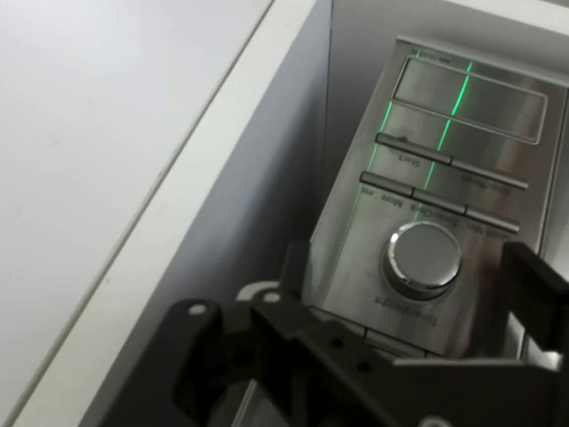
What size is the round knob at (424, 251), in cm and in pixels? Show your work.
True size ≈ 3.0 cm
Edge pixels: (402, 295), (439, 225)
Size in pixels = sqrt((439 - 402)^2 + (295 - 225)^2) = 79 px
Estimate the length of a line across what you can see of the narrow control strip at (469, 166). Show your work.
True size ≈ 7.1 cm
Edge pixels: (376, 136), (528, 186)
Size in pixels = sqrt((528 - 376)^2 + (186 - 136)^2) = 160 px
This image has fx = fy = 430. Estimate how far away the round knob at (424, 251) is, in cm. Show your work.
Depth = focal length * true size / size in pixels = 430 * 3.0 / 79 = 16.3 cm
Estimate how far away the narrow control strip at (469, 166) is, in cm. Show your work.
Depth = focal length * true size / size in pixels = 430 * 7.1 / 160 = 19.1 cm
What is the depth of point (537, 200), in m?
0.189
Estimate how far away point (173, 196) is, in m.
0.172
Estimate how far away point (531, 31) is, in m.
0.220
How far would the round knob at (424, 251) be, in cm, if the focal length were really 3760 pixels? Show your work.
Depth = focal length * true size / size in pixels = 3760 * 3.0 / 79 = 142.8 cm
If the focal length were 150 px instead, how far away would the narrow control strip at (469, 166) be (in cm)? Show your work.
Depth = focal length * true size / size in pixels = 150 * 7.1 / 160 = 6.7 cm
